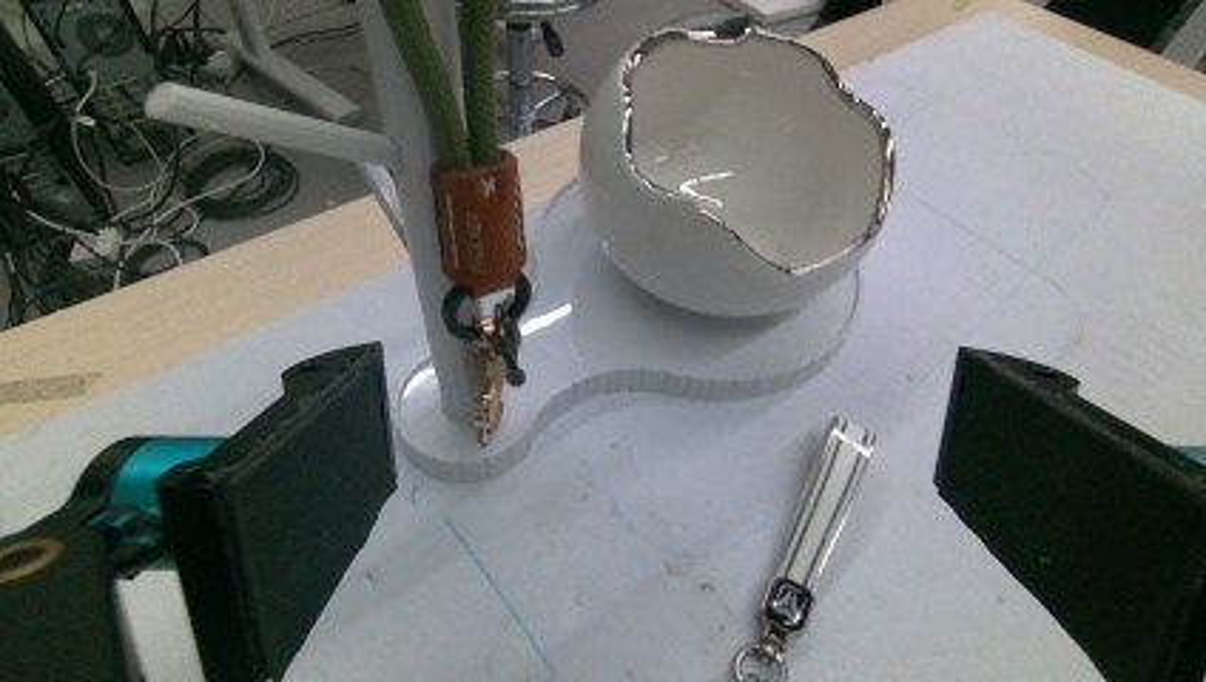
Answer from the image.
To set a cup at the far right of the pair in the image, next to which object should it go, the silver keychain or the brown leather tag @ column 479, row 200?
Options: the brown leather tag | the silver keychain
the silver keychain
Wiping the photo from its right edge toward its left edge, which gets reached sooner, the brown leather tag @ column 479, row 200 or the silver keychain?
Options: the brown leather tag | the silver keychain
the silver keychain
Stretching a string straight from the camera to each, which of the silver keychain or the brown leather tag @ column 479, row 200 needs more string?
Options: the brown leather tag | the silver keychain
the silver keychain
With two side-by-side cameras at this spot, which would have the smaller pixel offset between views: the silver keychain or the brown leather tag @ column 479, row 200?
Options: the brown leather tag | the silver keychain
the silver keychain
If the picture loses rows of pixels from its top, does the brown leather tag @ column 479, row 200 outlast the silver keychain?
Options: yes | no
no
